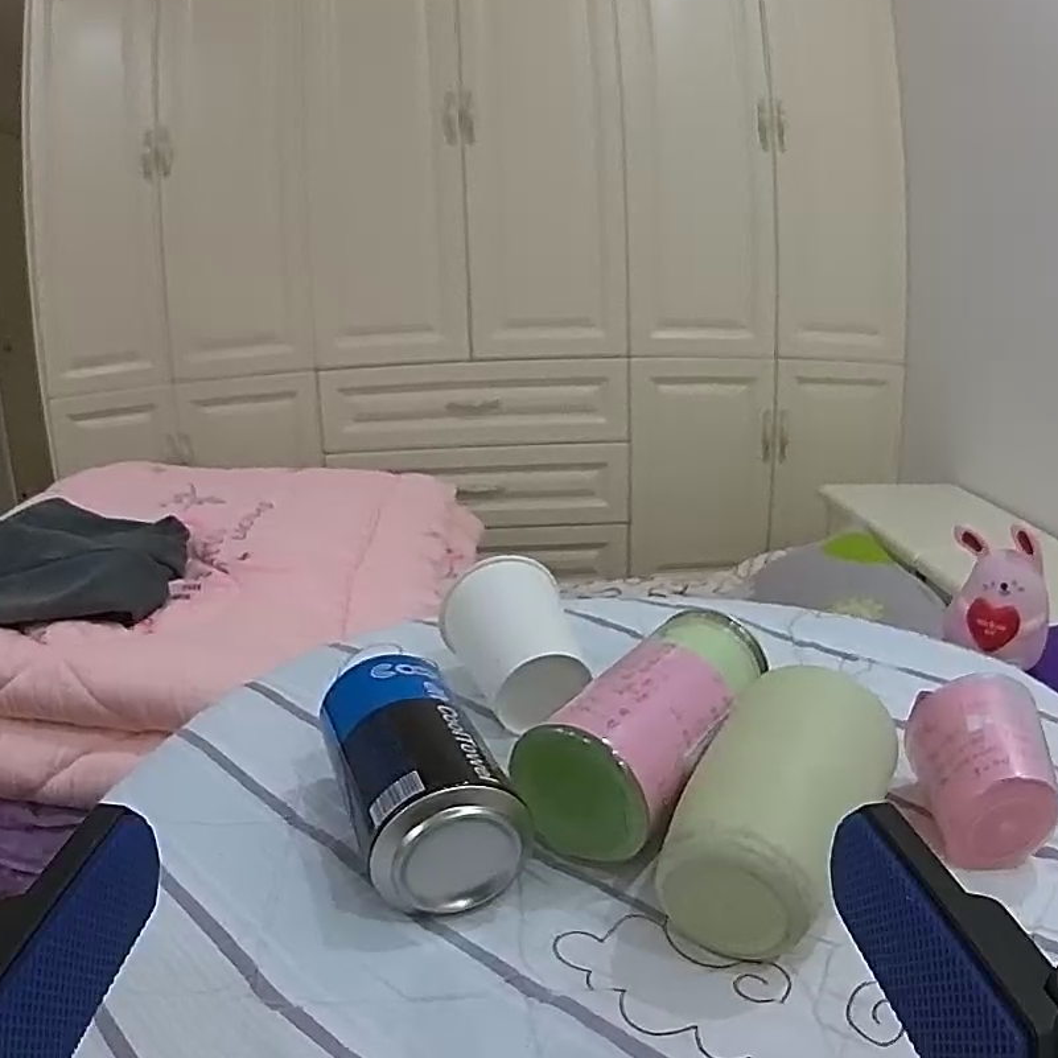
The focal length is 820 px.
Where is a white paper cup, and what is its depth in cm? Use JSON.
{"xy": [515, 638], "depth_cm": 40.9}
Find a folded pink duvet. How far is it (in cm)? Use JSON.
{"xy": [112, 658], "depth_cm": 87.0}
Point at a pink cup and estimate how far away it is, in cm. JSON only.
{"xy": [984, 770], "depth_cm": 27.8}
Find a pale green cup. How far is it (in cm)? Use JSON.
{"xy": [773, 810], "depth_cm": 25.6}
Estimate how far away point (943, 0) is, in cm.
139.6
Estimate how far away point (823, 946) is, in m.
0.262
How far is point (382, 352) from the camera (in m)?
1.990
